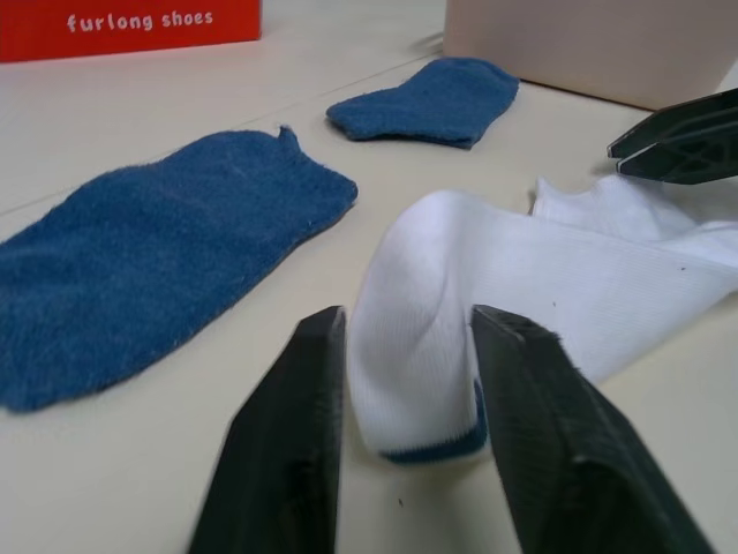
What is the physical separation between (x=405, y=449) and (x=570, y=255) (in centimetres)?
8.0

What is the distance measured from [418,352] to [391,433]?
0.72 inches

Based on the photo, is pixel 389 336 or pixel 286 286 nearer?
pixel 389 336

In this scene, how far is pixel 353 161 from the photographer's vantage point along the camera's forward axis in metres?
0.244

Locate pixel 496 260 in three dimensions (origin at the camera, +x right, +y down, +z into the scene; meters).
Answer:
(0.037, -0.005, 0.133)

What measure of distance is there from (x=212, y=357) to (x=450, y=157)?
17.7 cm

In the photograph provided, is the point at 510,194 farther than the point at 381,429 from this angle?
Yes

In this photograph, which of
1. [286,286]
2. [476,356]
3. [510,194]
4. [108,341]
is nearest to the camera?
[476,356]

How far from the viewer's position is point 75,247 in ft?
0.461

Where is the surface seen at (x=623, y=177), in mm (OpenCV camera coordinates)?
(122, -47, 216)

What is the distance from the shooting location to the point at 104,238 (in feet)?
0.484

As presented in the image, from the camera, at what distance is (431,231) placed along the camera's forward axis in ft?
0.369

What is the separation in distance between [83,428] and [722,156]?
24.9cm

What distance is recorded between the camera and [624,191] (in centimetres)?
20.6

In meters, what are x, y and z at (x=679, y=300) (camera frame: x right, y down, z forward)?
(0.097, 0.008, 0.139)

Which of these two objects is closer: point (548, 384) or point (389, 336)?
point (548, 384)

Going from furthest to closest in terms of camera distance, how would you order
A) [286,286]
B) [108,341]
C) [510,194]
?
[510,194] > [286,286] > [108,341]

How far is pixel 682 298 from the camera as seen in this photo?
140 millimetres

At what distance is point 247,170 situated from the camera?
20.1 centimetres

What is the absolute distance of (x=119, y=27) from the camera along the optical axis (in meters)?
0.348

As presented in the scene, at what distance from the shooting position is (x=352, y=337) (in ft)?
0.328

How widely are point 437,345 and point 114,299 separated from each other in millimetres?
98

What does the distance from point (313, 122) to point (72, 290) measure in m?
0.184
